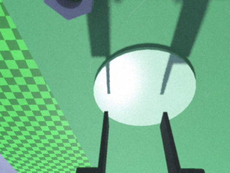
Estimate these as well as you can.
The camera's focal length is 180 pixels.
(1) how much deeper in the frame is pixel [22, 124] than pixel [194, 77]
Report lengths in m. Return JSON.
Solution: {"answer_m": 0.058}
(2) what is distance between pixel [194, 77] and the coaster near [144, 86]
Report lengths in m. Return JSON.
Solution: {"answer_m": 0.040}
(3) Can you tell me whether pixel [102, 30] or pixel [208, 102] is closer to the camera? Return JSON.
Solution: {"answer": "pixel [102, 30]"}
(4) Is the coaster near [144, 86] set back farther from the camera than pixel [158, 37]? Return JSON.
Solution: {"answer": true}
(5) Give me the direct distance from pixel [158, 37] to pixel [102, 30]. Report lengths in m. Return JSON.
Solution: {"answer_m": 0.039}
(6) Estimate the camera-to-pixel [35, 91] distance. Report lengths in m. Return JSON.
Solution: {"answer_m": 0.164}
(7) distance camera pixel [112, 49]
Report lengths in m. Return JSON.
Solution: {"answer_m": 0.129}
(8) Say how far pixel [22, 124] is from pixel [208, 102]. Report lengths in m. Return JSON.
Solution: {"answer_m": 0.193}
